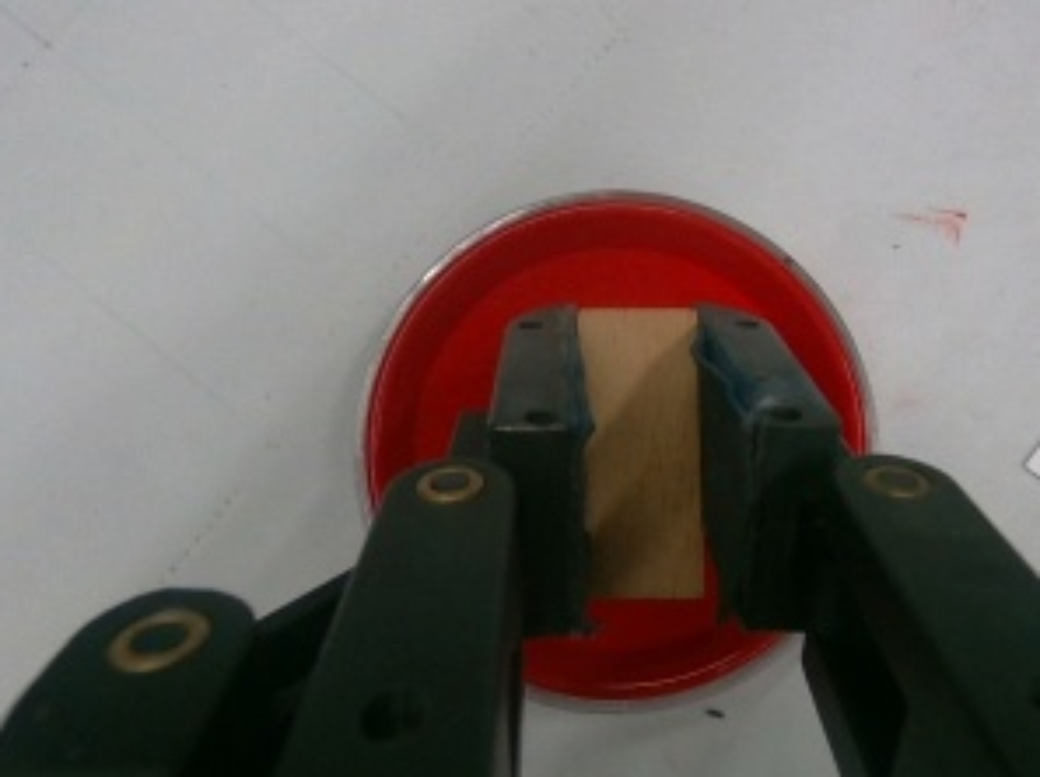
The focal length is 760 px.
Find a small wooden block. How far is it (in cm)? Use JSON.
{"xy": [642, 449], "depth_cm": 9.1}
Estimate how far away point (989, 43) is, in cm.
13.4
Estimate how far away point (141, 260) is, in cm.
13.5
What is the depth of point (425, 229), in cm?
13.4
